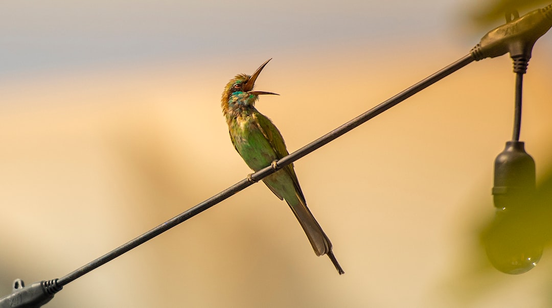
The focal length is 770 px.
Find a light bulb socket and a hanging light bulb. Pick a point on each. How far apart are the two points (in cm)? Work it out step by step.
Light bulb socket: at (513, 176), depth ≈ 75.8 cm
Hanging light bulb: at (514, 213), depth ≈ 55.9 cm
Difference in the image plane ≈ 6.5 cm
Depth difference = 75.8 - 55.9 = 19.9 cm
Distance = √(difference in the image plane² + depth difference²) = √(6.5² + 19.9²) = 20.9 cm
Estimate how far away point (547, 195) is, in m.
0.552
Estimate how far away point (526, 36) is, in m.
0.840
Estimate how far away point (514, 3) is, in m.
0.575
